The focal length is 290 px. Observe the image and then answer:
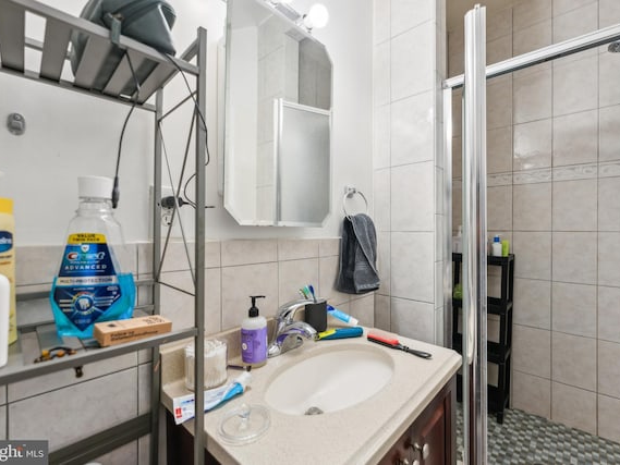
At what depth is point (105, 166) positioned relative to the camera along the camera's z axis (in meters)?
0.68

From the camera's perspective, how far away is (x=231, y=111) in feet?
2.88

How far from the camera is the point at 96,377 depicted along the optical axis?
0.64m

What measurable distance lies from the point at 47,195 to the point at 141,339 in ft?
1.32

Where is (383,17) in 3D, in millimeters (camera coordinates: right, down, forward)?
(355, -1034, 1397)

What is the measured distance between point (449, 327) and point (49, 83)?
4.93 ft

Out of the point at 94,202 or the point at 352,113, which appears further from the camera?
the point at 352,113

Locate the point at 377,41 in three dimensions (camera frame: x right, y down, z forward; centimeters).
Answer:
(33, -93, 142)

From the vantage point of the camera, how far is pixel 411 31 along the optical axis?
1298 mm

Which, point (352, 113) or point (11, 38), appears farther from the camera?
point (352, 113)

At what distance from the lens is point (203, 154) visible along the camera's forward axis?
519 mm

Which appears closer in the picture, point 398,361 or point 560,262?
point 398,361

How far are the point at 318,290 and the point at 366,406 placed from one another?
0.53 meters

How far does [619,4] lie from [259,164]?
197 cm

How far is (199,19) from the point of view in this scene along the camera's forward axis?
828mm

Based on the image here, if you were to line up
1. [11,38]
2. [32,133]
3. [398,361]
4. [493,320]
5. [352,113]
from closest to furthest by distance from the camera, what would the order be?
1. [11,38]
2. [32,133]
3. [398,361]
4. [352,113]
5. [493,320]

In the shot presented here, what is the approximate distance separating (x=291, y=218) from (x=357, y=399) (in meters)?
0.62

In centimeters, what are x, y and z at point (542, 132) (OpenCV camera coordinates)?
(133, -57, 162)

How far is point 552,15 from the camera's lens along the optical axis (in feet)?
5.20

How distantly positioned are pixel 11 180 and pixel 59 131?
129 millimetres

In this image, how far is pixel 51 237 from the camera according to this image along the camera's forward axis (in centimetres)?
61

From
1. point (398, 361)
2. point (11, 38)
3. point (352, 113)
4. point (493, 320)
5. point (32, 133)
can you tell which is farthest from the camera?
point (493, 320)

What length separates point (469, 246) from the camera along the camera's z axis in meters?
0.81
